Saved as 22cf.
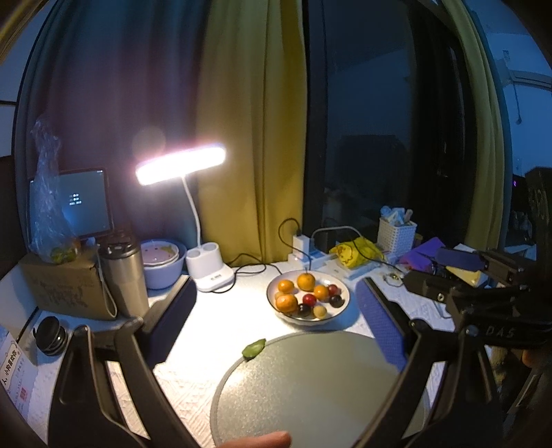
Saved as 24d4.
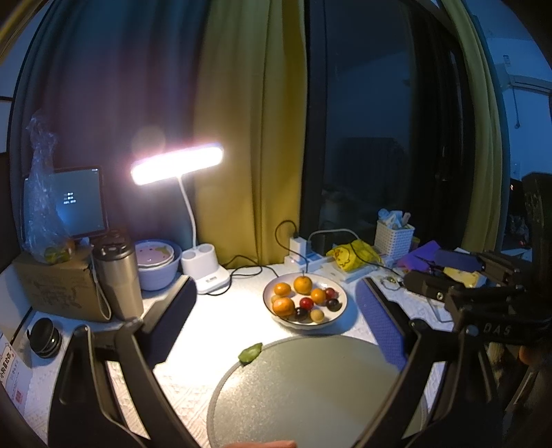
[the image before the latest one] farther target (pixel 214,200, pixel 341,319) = Pixel 214,200.
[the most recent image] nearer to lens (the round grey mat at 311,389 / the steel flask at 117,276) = The round grey mat.
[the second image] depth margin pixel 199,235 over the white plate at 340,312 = 145 mm.
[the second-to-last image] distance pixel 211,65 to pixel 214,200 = 322 mm.
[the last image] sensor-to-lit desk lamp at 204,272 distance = 484 mm.
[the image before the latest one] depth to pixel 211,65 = 352 mm.
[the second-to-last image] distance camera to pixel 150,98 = 368 mm.
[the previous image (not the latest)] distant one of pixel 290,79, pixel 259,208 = Pixel 259,208.
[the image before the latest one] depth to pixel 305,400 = 212 mm.
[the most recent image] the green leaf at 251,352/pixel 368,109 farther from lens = Pixel 368,109.
